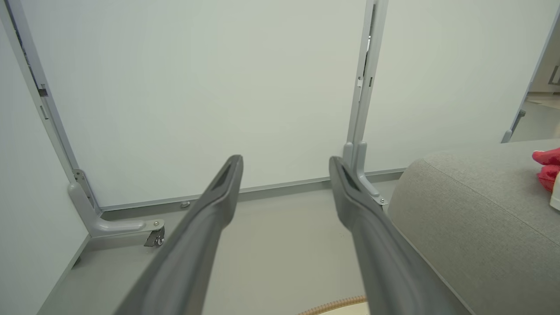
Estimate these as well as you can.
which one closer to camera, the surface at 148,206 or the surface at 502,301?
surface at 502,301
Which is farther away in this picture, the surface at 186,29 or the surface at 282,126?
surface at 282,126
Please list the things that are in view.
Two gripper fingers, white panels, grey metal frames and feet, a grey upholstered piece, a red item and part of a round-edged pale object are in view.
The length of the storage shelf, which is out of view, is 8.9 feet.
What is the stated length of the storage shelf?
8.9 feet
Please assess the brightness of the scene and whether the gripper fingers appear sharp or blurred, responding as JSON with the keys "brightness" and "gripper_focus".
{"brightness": "bright and even", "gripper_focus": "blurred"}
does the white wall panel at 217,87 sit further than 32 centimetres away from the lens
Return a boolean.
True
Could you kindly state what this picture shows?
The picture shows two grey gripper fingers extended towards white partition panels with grey metal frames, with a grey upholstered piece to the right.
